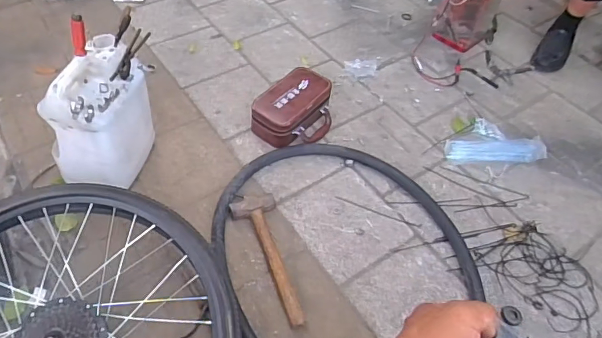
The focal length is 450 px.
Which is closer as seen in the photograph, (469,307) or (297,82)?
(469,307)

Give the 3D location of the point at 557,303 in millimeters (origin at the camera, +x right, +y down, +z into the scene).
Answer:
(535, 280, 1027)

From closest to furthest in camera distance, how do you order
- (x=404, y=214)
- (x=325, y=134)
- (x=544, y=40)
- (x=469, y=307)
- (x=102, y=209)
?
(x=469, y=307)
(x=102, y=209)
(x=404, y=214)
(x=325, y=134)
(x=544, y=40)

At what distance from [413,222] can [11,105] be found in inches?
45.12

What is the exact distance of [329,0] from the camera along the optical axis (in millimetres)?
1614

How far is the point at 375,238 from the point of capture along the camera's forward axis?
42.65 inches

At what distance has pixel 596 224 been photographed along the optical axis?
1.128 m

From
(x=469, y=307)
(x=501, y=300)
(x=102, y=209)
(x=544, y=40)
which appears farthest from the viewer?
(x=544, y=40)

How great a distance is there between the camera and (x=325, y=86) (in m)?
1.250

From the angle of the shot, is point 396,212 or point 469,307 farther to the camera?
point 396,212

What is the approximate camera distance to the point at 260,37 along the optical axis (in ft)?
4.850

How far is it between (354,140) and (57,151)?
0.756 m

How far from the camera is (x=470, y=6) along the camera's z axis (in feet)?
4.588

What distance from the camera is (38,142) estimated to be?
1.171 m

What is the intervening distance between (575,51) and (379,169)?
34.96 inches

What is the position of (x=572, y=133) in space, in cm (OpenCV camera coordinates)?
(72.7, -10.1, 128.4)

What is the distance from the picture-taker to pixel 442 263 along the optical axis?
1066 millimetres

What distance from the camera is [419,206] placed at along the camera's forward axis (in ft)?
3.731

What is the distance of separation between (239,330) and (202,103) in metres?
0.667

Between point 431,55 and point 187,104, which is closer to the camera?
point 187,104

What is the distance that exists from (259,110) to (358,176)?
313 mm

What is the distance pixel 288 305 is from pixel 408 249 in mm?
312

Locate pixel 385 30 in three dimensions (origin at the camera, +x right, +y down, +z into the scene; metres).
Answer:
(0.280, -0.466, 1.518)
